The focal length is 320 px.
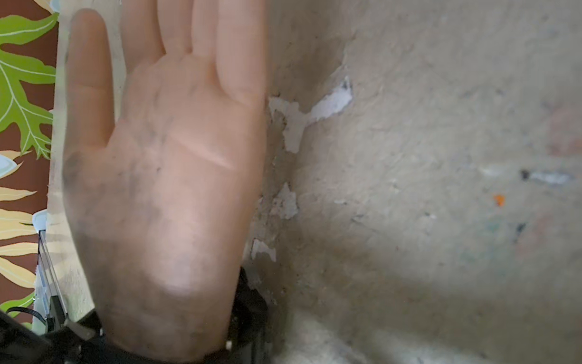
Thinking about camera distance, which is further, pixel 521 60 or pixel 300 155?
pixel 300 155

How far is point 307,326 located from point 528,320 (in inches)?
2.59

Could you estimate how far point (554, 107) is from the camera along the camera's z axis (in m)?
0.08

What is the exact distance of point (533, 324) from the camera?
8.1 centimetres

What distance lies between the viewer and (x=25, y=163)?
532 mm

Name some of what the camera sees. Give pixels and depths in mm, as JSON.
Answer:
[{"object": "counter", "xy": [471, 181], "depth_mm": 92}]

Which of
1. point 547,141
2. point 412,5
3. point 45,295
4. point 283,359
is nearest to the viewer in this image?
point 547,141

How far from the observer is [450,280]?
93mm

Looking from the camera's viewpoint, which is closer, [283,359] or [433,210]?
[433,210]

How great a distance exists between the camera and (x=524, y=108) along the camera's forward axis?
0.287 feet

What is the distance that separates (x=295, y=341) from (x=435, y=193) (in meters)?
0.07

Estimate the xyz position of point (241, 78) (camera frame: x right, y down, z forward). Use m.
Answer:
(-0.016, -0.029, 0.100)

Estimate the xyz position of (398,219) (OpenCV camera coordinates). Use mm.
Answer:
(31, 11, 103)

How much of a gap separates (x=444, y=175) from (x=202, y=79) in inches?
2.96

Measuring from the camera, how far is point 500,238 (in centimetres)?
8.7

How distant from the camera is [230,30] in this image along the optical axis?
0.327 ft

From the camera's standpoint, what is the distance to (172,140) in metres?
0.10

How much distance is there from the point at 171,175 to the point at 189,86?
0.03 m
